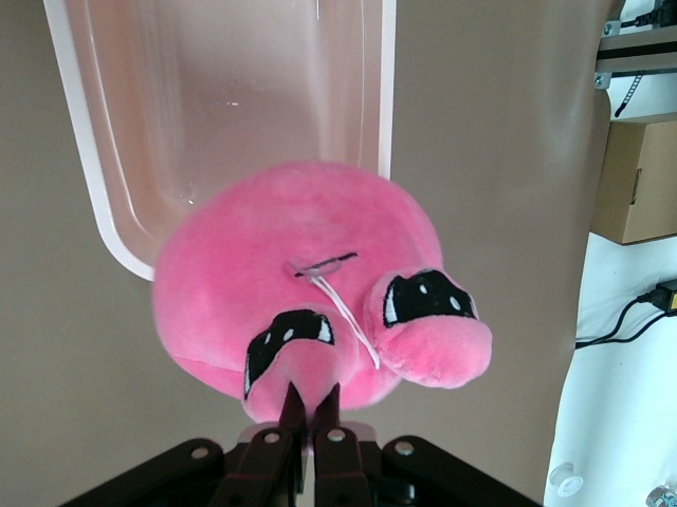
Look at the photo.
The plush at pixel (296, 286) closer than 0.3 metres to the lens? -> Yes
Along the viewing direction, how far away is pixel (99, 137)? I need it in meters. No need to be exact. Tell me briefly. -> Roughly 0.29 metres from the viewpoint.
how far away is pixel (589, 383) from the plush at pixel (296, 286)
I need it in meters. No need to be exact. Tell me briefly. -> Around 0.78 metres, point to point.
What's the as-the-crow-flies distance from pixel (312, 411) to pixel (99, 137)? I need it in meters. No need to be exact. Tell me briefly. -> Approximately 0.26 metres.
